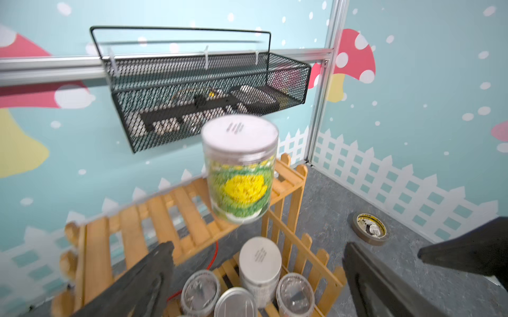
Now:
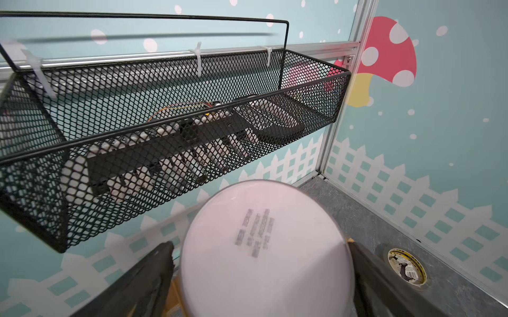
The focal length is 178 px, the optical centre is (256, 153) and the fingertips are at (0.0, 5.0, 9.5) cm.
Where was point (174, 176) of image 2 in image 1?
[191, 125]
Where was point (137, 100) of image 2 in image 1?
[165, 84]
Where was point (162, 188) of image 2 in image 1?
[184, 130]
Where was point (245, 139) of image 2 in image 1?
[237, 109]
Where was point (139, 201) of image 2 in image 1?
[171, 135]
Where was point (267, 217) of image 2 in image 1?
[240, 124]
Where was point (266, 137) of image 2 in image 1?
[251, 108]
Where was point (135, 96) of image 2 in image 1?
[164, 82]
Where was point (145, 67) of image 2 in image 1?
[171, 61]
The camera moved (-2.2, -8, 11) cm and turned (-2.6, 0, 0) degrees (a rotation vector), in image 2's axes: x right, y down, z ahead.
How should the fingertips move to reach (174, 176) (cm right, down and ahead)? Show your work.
Same point in image 1: (191, 125)
Lens distortion: small
Without the rotation = (191, 125) rotated by (2.6, 0, 0) degrees = (190, 117)
Parallax in y = 117 - 176 = -59 px
Pixels from centre = 117 - 153 = -36 px
Depth = (focal length * move down - pixels from centre * move ahead) / parallax = (178 * (-8) - (-36) * 11) / (-59) = (-1424 - (-396)) / (-59) = -1028 / (-59) = 17.4 cm
Right of the camera = (x - centre x) * depth / focal length = (174 - 256) * 17.4 / 178 = -8.0 cm
Down from the camera = (y - centre y) * depth / focal length = (176 - 153) * 17.4 / 178 = 2.2 cm
From the fingertips = (right, down, depth) - fingertips = (-8.0, 2.2, 17.4) - (0.0, 5.0, 9.5) = (-8.0, -2.8, 7.9) cm
Between the fingers? no
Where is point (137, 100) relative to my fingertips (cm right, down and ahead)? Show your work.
Same point in image 1: (165, 84)
Lens distortion: small
Without the rotation = (165, 84) rotated by (2.6, 0, 0) degrees = (163, 75)
Parallax in x = 163 - 137 = 26 px
Pixels from centre = 163 - 256 = -93 px
Depth = (focal length * move right - pixels from centre * move ahead) / parallax = (178 * (-2.2) - (-93) * 11) / 26 = (-391.6 - (-1023)) / 26 = 631.4 / 26 = 24.3 cm
Right of the camera ≈ -16.3 cm
Down from the camera ≈ -6.8 cm
From the fingertips = (right, down, depth) - fingertips = (-16.3, -6.8, 24.3) - (0.0, 5.0, 9.5) = (-16.3, -11.8, 14.8) cm
Between the fingers? no
